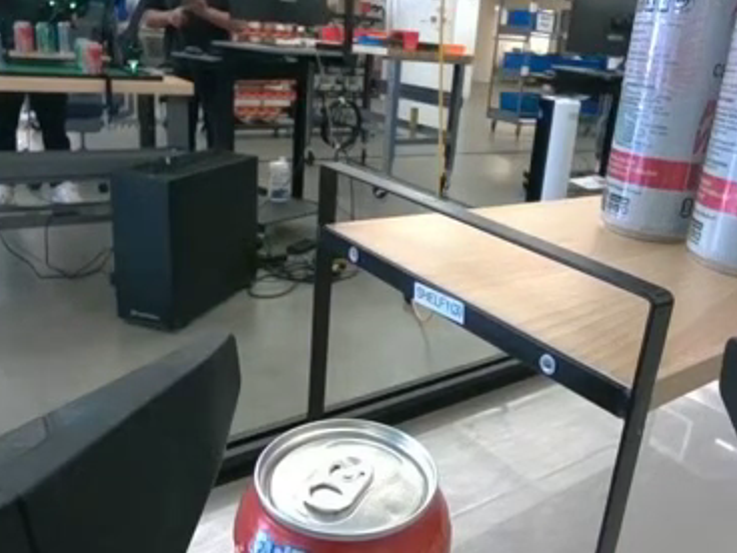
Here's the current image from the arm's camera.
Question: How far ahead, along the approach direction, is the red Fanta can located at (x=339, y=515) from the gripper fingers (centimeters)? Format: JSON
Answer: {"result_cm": 4.5}

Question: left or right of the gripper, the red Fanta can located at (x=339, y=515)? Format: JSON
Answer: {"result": "left"}

